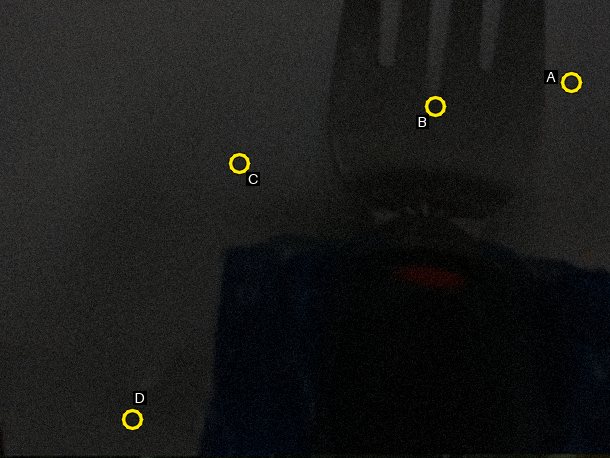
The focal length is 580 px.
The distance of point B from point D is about 8 cm.
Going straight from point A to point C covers 7 cm.
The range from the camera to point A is 12 cm.
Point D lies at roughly 11 cm from the camera.
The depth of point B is 12 cm.
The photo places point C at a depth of 12 cm.
